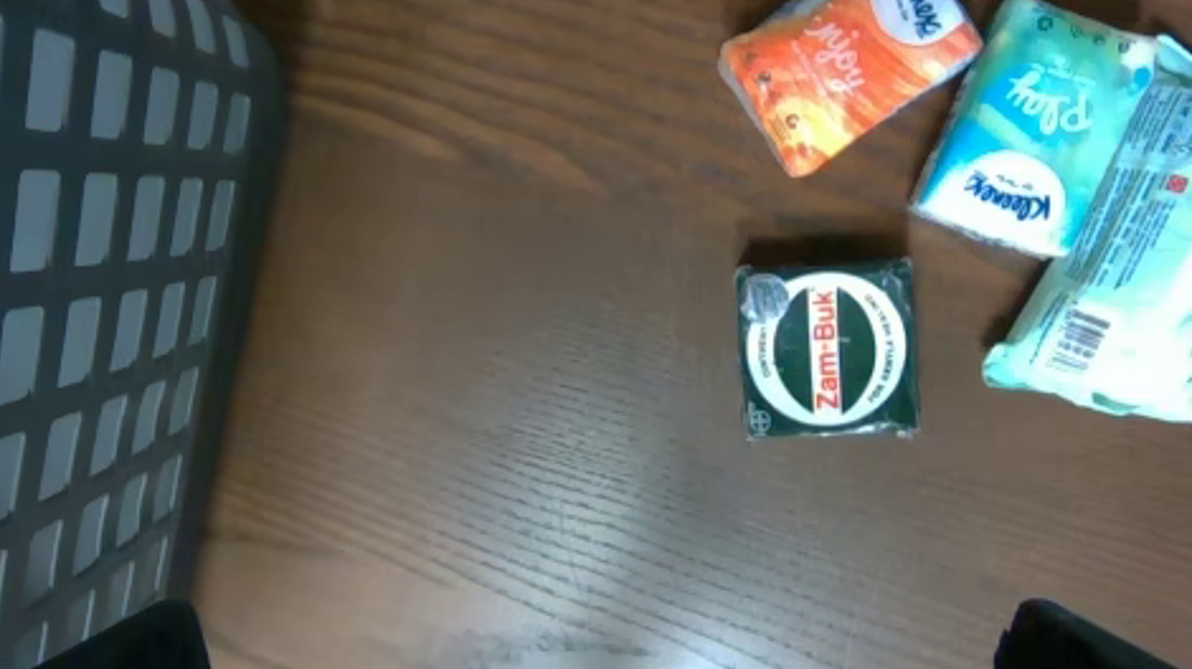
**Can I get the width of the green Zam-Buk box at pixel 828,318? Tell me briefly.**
Best guess: 6.0 centimetres.

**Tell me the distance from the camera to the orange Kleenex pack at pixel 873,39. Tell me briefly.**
26.8 centimetres.

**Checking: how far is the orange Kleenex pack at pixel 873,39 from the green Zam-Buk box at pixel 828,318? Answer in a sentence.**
I get 9.4 centimetres.

